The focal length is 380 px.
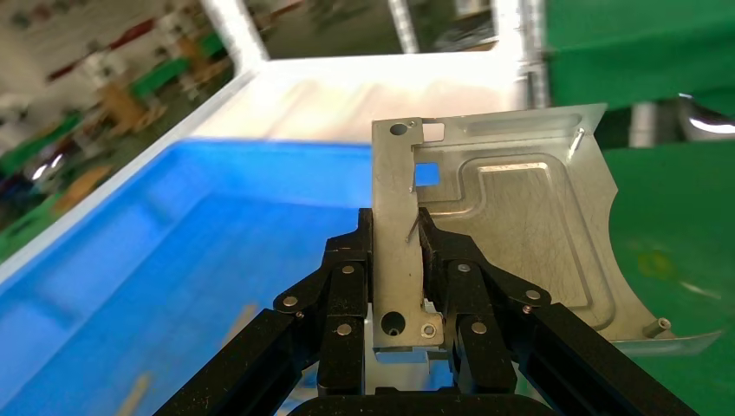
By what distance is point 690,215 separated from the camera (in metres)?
0.57

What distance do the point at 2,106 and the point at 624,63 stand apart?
12.883 ft

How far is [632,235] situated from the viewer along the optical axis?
0.58 m

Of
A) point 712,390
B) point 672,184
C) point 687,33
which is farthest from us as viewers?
point 687,33

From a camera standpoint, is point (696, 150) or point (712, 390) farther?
point (696, 150)

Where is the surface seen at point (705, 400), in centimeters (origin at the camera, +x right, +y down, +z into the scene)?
(35.4, 19.8, 39.5)

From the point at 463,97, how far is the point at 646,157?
16.54 inches

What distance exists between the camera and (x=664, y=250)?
53.8 cm

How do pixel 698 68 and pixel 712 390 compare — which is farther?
pixel 698 68

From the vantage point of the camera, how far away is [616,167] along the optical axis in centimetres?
69.4

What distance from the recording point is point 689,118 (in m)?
1.20

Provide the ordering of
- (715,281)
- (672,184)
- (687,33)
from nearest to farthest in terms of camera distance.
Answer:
(715,281) < (672,184) < (687,33)

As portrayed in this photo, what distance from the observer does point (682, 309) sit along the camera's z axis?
46.9 centimetres

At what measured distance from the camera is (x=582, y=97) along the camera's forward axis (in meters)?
1.22

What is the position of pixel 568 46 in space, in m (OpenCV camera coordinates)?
(0.616, -0.514, 1.154)

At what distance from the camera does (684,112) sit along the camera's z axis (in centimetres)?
119.9

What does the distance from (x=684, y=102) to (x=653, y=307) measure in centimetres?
103.8

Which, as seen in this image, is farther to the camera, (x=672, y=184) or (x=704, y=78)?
(x=704, y=78)

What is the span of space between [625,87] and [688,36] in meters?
0.18

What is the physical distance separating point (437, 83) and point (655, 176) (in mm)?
421

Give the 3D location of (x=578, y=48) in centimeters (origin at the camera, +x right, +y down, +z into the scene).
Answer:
(63.8, -50.1, 113.5)

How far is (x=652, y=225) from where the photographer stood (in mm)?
577

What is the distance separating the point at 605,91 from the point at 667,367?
3.363ft
